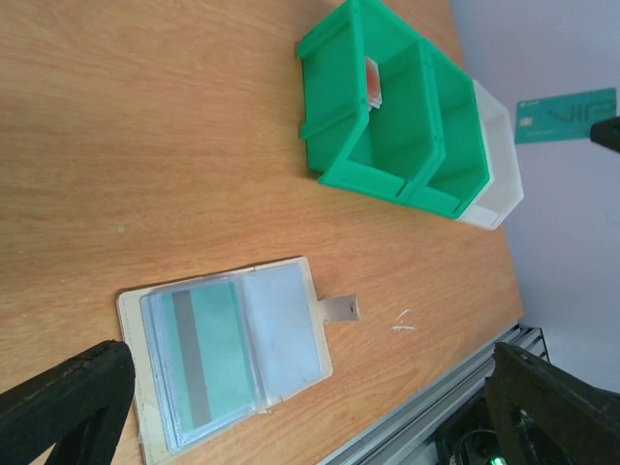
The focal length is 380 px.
Is the teal plastic card near (567, 116) on the gripper's right or left side? Answer in a sentence.
Answer: With respect to the fingers, the teal plastic card near (567, 116) is located on the right.
How far forward along the approach axis does the teal plastic card near (567, 116) sit relative to the gripper's fingertips, in centimeters? Answer in a sentence.
Answer: To be level with the teal plastic card near (567, 116), the gripper must still advance 31.9 centimeters.
